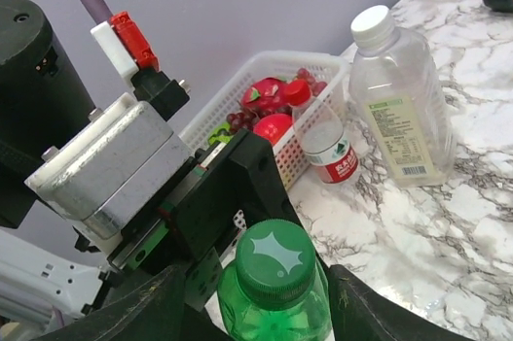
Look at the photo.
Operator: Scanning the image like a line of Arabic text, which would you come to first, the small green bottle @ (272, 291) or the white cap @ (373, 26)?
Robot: the white cap
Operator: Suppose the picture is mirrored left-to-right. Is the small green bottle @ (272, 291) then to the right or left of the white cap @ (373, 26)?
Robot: right
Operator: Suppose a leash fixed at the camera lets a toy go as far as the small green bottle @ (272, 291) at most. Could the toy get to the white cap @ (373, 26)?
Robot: no
